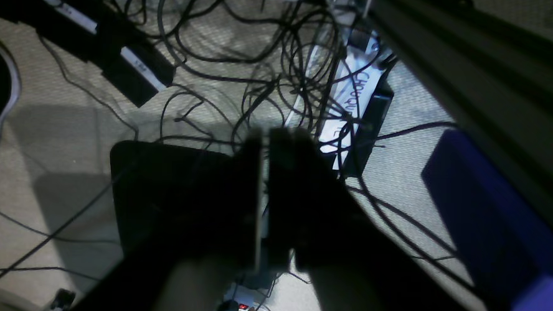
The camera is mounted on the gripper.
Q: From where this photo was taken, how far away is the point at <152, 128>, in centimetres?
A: 75.0
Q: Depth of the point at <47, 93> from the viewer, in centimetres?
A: 72.1
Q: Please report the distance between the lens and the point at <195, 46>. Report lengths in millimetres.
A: 665
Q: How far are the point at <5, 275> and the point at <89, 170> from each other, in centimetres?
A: 55.3
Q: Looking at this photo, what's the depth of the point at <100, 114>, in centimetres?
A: 73.5
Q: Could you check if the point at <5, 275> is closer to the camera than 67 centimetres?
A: No
